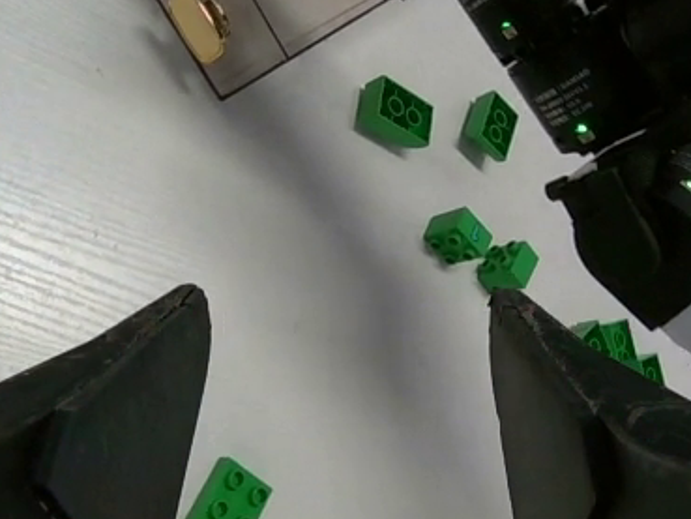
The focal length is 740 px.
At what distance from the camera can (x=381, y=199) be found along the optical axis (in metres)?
0.485

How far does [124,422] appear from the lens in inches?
4.04

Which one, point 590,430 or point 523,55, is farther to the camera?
point 523,55

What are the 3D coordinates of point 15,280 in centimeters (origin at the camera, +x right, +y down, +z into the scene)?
(-14.7, 0.9, 33.3)

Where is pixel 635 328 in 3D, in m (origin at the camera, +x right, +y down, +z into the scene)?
(0.263, 0.062, 0.659)

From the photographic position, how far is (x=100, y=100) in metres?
0.373

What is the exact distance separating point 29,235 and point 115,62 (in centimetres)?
10.3

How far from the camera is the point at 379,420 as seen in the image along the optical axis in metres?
0.450

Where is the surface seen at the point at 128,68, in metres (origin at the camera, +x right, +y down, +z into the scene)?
(-0.114, -0.101, 0.385)

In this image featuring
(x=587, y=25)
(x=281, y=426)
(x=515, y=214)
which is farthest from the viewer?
(x=515, y=214)

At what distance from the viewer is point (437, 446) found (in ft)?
1.560

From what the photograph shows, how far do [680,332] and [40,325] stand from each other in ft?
0.944

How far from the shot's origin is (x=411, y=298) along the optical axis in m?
0.485

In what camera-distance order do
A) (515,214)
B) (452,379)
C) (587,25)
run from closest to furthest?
(587,25) < (452,379) < (515,214)

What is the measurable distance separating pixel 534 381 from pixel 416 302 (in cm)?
38.2

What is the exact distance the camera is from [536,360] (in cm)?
10.5

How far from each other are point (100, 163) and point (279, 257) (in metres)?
0.112

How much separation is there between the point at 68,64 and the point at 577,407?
1.128ft

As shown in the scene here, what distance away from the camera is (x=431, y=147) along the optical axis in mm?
527

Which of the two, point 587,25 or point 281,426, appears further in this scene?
point 281,426

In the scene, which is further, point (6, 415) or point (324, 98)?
point (324, 98)

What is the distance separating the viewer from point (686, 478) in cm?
5.5

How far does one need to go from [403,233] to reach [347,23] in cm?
14.6
